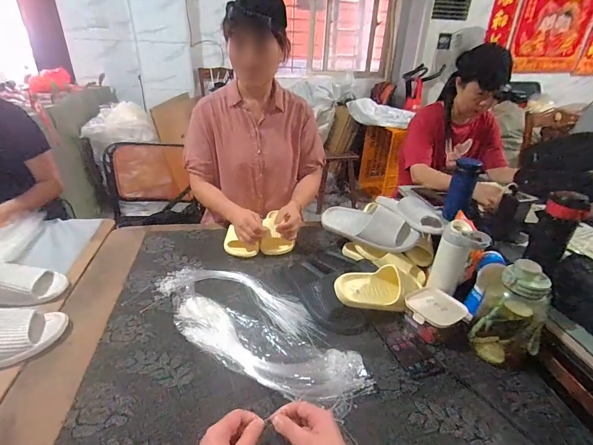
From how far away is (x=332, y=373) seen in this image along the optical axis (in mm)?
599

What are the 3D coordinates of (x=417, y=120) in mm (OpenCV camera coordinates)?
(496, -416, 1355)

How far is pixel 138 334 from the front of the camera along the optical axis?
67.7cm

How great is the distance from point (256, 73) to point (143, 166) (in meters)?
1.87

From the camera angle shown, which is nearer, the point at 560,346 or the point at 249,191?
the point at 560,346

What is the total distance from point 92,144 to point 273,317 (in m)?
2.26

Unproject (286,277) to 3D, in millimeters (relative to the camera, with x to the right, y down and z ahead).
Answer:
(-26, 144, 864)

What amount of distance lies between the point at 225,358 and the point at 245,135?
0.70m

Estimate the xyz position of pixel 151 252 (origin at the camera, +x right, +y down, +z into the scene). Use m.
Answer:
(-0.410, 0.084, 0.923)

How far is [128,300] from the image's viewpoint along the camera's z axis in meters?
0.76

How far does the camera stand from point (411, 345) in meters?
0.70

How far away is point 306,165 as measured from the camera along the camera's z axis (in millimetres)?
1173

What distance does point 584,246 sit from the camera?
0.88 metres

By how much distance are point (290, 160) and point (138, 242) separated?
1.814ft

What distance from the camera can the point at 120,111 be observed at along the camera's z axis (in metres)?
2.39

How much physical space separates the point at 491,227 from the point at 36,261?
1302mm

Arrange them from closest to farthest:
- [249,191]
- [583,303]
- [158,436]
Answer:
[158,436] < [583,303] < [249,191]

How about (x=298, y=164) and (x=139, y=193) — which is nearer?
(x=298, y=164)

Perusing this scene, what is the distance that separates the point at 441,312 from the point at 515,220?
1.317 feet

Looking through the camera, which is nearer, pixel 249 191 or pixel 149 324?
pixel 149 324

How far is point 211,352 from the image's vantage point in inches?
24.98

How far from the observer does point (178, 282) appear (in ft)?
2.66

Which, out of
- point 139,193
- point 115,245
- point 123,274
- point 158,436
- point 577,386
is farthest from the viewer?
point 139,193
